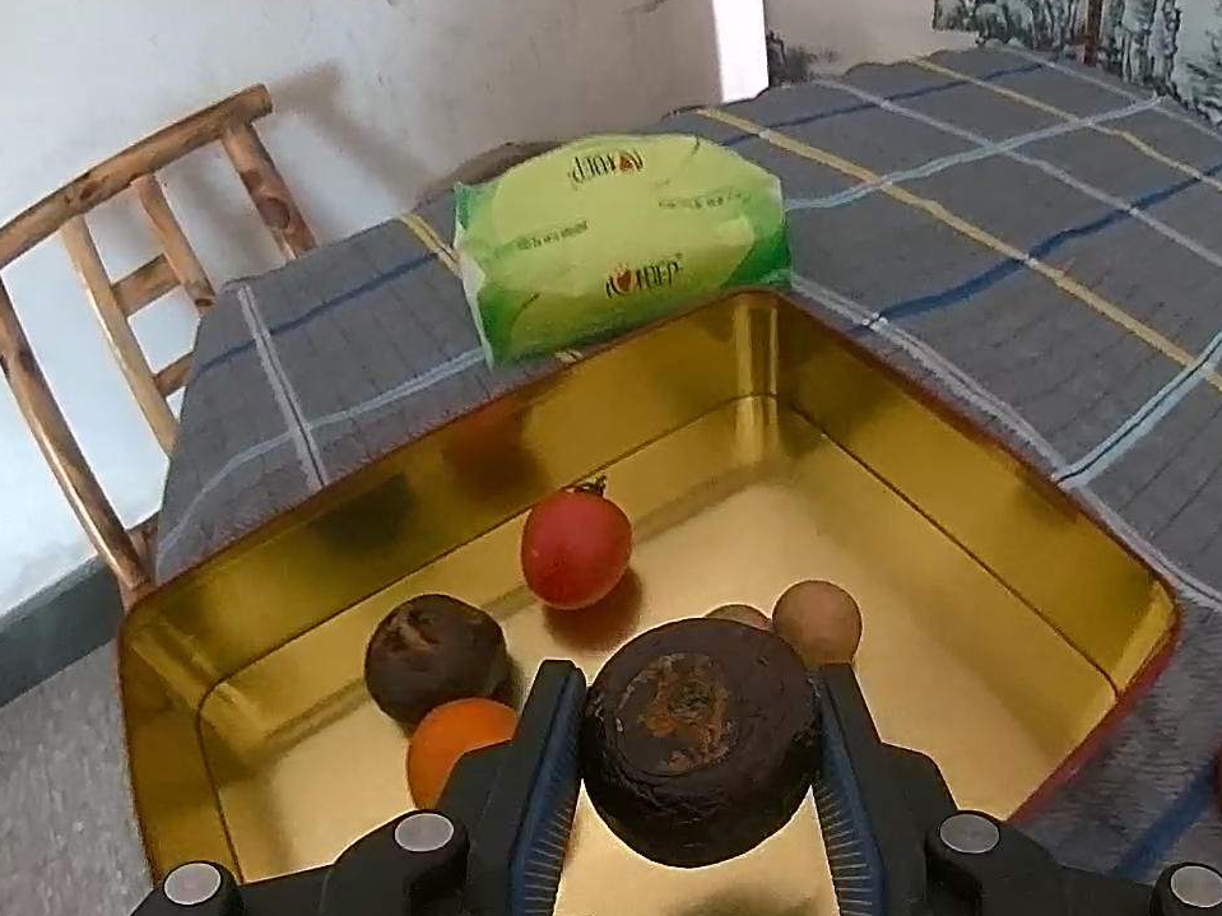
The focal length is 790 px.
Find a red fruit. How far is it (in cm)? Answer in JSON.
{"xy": [577, 533], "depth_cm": 21.7}
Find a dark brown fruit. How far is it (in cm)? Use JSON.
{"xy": [698, 722], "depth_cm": 10.5}
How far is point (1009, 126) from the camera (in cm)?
47.2
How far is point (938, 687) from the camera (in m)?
0.205
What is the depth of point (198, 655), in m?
0.206
